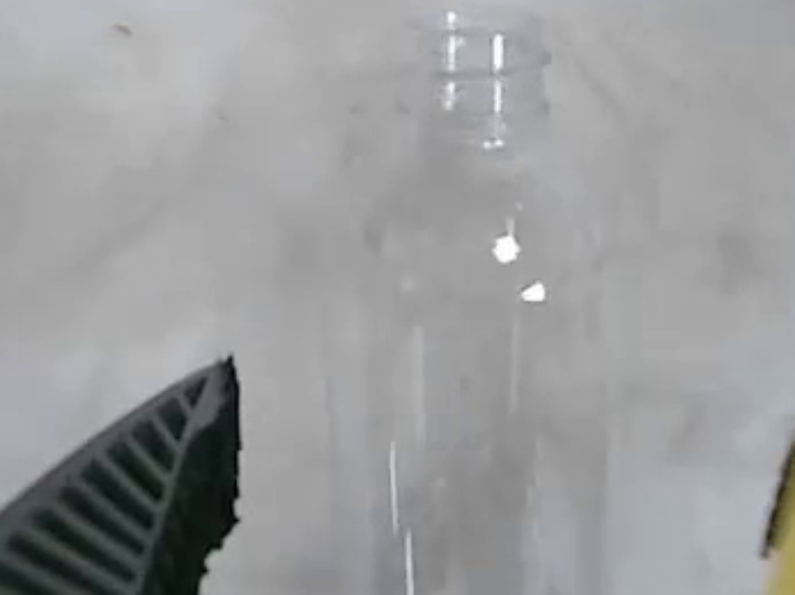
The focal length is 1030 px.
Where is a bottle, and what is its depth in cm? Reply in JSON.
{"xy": [467, 373], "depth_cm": 17.7}
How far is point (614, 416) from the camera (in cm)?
18.0
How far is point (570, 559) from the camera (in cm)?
18.8
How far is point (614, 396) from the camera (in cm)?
17.8
